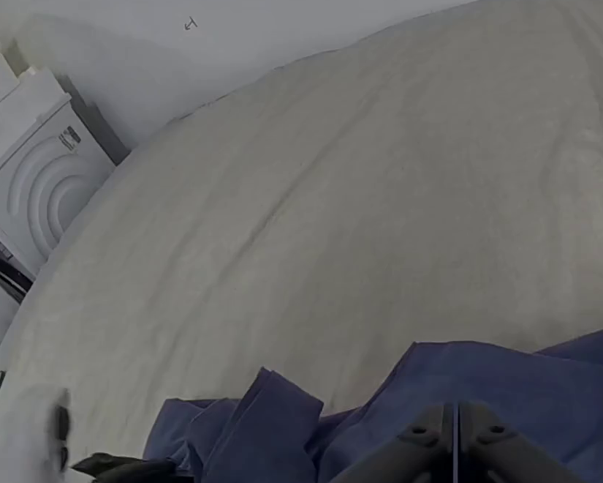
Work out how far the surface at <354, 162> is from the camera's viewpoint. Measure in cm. Looks like 48.7 cm.
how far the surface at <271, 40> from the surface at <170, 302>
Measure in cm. My estimate is 93.7 cm.
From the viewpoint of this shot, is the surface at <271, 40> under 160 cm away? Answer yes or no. yes
